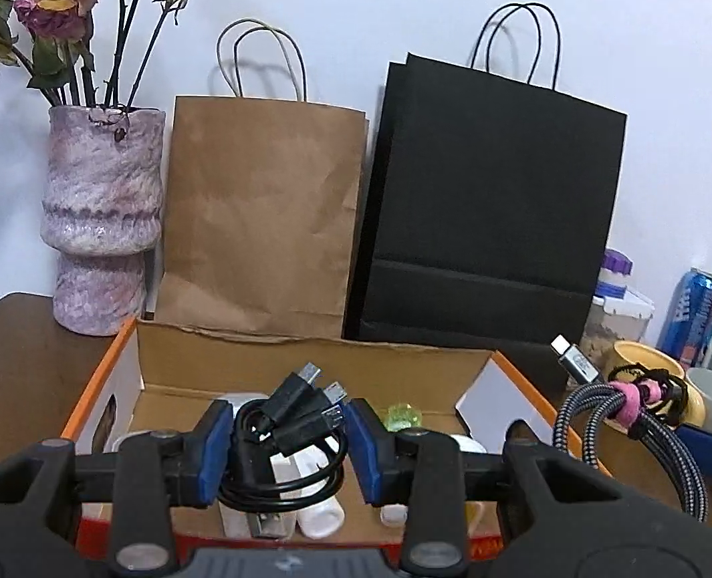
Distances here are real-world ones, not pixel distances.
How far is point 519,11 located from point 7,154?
665 millimetres

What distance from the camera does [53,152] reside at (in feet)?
1.341

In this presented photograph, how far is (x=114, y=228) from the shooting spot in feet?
1.439

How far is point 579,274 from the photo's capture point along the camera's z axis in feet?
1.631

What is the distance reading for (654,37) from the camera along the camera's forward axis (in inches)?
20.92

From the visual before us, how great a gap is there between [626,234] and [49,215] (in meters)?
0.709

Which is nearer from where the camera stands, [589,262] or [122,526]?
[122,526]

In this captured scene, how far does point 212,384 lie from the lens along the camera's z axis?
1.356 ft

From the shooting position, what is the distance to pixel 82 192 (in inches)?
16.29

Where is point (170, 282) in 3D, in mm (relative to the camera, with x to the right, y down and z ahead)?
(-204, -7, 523)

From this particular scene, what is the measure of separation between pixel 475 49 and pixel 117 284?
18.54 inches

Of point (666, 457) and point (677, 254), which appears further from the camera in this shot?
point (677, 254)

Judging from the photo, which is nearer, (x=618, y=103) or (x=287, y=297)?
(x=287, y=297)

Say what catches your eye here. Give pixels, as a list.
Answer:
- coiled black cable (287, 444)

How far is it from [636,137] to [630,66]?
0.316ft

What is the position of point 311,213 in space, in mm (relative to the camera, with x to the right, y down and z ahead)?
(-45, -77, 502)

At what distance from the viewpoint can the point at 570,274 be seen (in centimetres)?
49.7

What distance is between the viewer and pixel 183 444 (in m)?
0.103
